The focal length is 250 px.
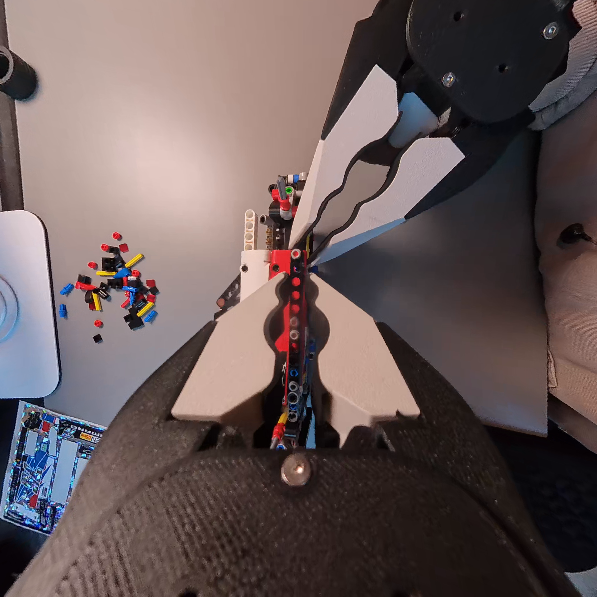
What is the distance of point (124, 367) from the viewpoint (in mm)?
300

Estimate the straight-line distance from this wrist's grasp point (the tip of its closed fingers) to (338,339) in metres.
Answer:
0.072

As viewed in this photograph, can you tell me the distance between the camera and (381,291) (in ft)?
0.889

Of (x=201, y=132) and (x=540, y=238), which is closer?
(x=540, y=238)

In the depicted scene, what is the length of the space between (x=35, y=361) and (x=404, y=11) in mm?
465

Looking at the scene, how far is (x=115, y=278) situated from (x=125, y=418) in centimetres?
28.9

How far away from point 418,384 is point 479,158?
0.128 meters

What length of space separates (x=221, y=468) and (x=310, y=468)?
0.018 meters

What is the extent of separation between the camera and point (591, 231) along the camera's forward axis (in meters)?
0.199

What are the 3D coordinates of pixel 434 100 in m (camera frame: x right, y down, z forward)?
(0.071, -0.103, 0.130)

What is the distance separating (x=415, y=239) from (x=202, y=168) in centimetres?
24.7

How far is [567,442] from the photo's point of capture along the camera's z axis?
10.15 inches

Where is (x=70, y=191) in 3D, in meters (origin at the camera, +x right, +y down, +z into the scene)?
(-0.269, -0.126, 0.295)

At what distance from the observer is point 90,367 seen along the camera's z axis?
0.997 feet

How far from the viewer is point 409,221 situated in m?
0.265

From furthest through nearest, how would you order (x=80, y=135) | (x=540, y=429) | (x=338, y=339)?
(x=80, y=135) > (x=540, y=429) > (x=338, y=339)

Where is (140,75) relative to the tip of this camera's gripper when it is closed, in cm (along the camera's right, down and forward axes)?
(-17.7, -23.5, 12.8)

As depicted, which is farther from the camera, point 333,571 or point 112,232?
point 112,232

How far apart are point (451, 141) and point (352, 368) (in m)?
0.131

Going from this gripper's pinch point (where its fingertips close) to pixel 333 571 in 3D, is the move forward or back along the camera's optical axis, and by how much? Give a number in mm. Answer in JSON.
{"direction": "back", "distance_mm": 114}

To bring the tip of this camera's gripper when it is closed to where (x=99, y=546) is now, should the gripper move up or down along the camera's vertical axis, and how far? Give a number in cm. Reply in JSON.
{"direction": "down", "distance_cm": 5.5}

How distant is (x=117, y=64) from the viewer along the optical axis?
0.282 metres

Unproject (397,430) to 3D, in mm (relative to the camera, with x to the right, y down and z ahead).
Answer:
(24, 32, 61)

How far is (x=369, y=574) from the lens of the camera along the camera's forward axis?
38 millimetres

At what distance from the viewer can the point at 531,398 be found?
0.262 m

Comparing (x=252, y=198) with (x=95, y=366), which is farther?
(x=95, y=366)

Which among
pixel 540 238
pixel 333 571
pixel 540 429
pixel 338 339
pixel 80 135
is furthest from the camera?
pixel 80 135
